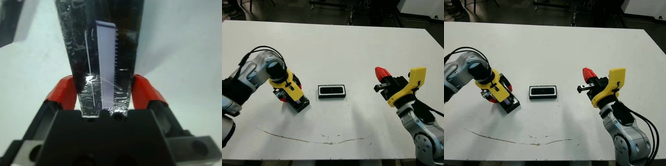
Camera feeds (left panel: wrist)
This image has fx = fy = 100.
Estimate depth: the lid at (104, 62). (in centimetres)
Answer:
About 9.0cm
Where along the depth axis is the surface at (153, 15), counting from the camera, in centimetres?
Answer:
About 8.7cm
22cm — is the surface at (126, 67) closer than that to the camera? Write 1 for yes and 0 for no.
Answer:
1
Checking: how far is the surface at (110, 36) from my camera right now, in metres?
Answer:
About 0.077m
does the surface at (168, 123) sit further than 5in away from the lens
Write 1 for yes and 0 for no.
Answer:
0
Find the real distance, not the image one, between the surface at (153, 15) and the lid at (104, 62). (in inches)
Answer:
About 2.2in
